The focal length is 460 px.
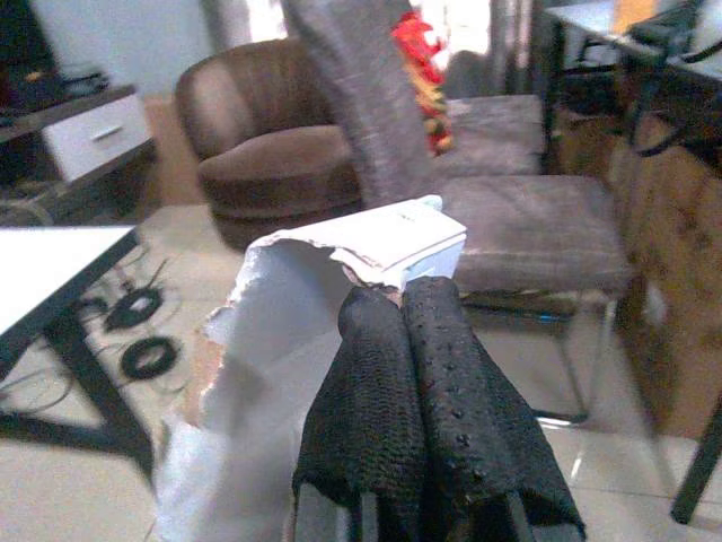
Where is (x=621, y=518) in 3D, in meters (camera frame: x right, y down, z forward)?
(0.466, 0.456, 0.835)

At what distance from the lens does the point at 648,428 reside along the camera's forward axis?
0.970m

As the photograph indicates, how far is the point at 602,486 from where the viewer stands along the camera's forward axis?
885 millimetres

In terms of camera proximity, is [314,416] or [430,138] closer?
[314,416]

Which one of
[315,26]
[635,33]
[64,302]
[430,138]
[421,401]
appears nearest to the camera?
[421,401]

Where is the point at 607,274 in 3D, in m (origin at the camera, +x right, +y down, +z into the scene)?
(0.417, 0.010, 0.792)

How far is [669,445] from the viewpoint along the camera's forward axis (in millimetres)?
938

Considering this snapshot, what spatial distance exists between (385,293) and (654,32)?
3.183ft

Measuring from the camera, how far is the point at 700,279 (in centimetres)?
78.2

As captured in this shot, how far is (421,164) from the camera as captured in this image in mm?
1052

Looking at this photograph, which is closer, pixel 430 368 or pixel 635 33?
pixel 430 368

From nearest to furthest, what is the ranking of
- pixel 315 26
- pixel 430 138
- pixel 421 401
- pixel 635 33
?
pixel 421 401
pixel 315 26
pixel 635 33
pixel 430 138

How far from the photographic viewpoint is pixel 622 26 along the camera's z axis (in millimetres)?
983

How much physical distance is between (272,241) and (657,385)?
1058 mm

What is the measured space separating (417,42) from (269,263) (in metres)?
1.306

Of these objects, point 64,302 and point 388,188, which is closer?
point 64,302

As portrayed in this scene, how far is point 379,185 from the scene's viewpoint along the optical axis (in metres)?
0.830

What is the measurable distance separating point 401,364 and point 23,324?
393 millimetres

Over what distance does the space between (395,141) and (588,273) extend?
437 millimetres

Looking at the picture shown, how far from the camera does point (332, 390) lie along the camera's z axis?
64mm

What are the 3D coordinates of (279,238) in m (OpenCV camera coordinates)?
(-0.020, -0.007, 0.104)

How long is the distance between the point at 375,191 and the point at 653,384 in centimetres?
70.0

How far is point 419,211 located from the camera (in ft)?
0.427
